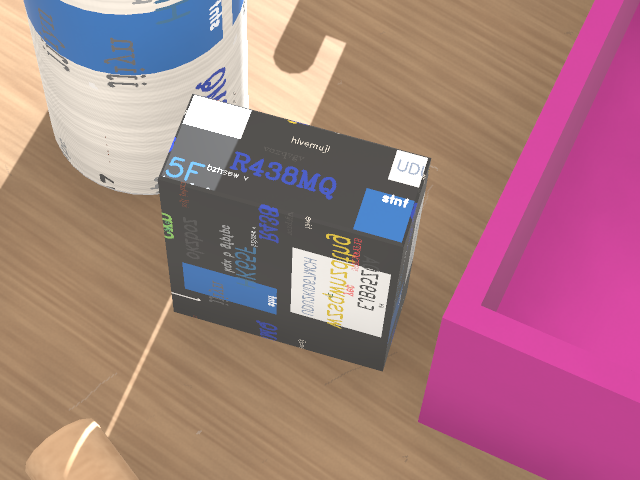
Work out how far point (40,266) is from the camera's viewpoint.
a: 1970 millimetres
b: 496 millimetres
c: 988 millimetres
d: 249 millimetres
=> b: 496 millimetres
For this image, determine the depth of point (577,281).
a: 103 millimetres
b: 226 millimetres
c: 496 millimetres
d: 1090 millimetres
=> c: 496 millimetres
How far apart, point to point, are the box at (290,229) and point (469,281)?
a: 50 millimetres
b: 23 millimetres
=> a: 50 millimetres
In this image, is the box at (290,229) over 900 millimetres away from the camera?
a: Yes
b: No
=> b: No
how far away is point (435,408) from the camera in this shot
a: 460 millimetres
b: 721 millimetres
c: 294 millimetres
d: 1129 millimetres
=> a: 460 millimetres
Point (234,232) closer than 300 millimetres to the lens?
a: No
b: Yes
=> a: No
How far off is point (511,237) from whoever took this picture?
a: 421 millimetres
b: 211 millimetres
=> a: 421 millimetres
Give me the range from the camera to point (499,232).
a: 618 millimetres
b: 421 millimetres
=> b: 421 millimetres
